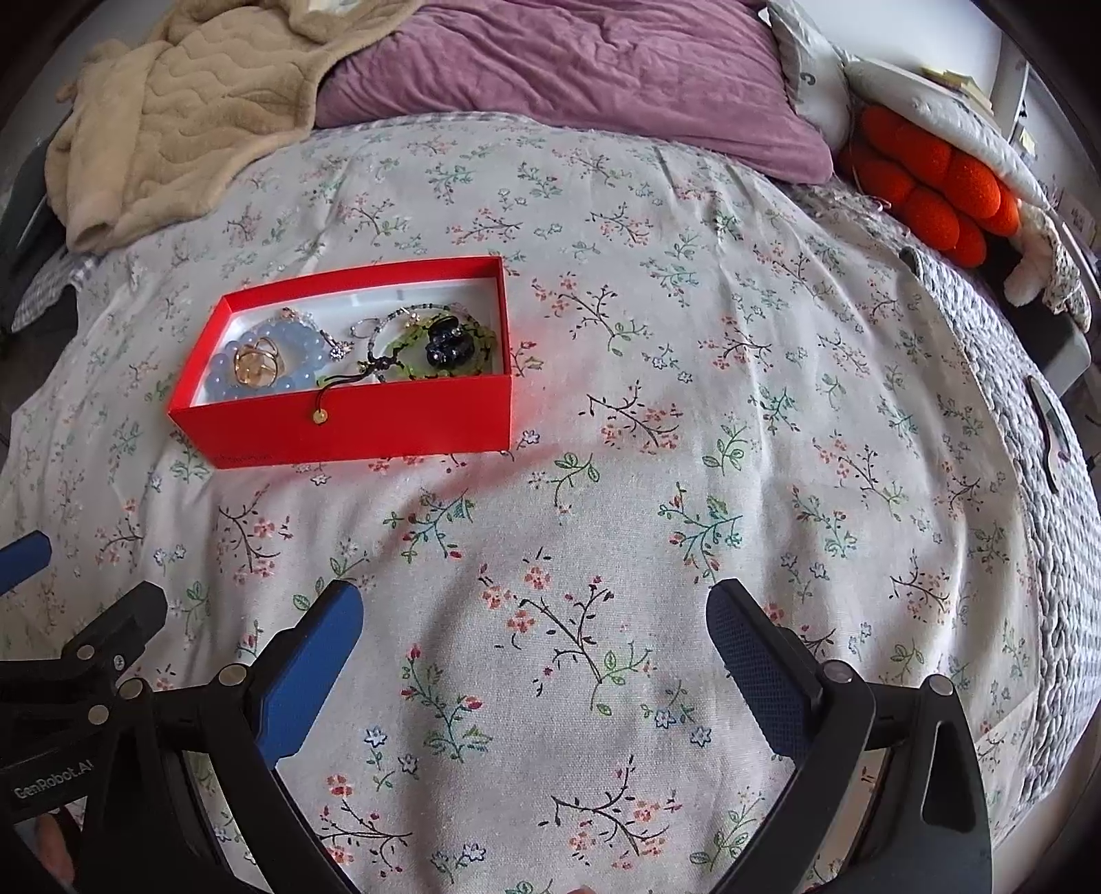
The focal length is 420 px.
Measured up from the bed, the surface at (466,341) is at 38mm.
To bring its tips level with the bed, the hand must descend 49mm.
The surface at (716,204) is 35mm above the bed.
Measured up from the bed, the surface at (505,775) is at 0mm.
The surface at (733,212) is 34mm above the bed.
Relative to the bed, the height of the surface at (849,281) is 27mm.
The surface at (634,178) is 38mm above the bed.
